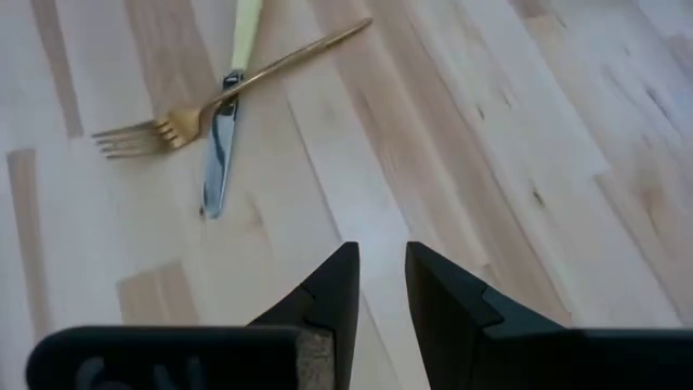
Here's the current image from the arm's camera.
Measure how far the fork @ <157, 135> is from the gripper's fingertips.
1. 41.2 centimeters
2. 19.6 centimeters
2. 19.6 centimeters
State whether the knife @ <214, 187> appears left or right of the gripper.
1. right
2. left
2. left
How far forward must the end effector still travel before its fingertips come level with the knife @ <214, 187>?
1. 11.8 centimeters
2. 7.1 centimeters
1. 11.8 centimeters
